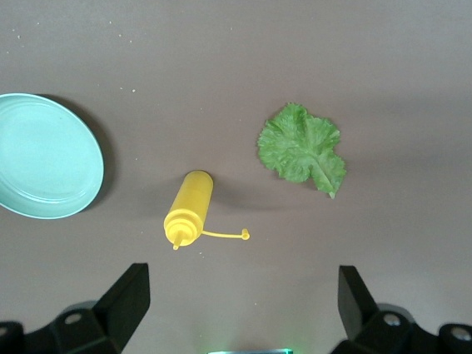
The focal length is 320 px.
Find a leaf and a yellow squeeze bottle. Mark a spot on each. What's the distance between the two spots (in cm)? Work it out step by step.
Leaf: pixel (296, 142), depth ≈ 49.4 cm
Yellow squeeze bottle: pixel (186, 216), depth ≈ 38.3 cm
Offset in the image plane ≈ 16.9 cm
Depth offset = 49.4 − 38.3 = 11.1 cm
Distance = √(offset in the image plane² + depth offset²) = √(16.9² + 11.1²) = 20.2 cm
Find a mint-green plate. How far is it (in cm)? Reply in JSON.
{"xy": [51, 154], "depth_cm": 49.6}
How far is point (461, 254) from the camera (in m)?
0.587
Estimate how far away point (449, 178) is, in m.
0.534
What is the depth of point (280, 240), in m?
0.567
